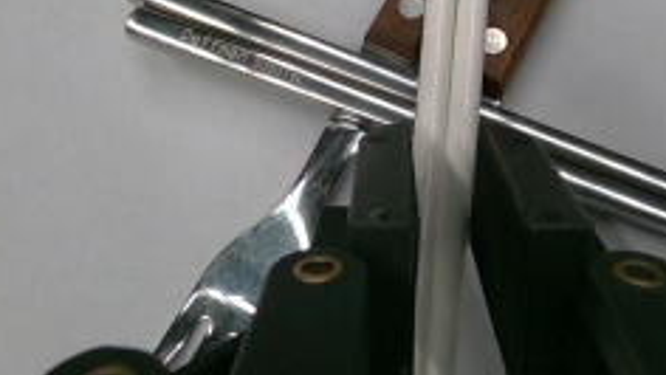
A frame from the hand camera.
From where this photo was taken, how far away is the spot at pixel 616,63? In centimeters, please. 12.7
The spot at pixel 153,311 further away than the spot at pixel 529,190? yep
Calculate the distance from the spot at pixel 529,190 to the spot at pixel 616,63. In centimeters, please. 7.0
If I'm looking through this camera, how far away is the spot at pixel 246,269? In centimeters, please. 12.5
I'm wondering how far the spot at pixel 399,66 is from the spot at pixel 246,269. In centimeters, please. 5.1
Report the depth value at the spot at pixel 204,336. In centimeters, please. 12.3
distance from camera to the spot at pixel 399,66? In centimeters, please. 12.5
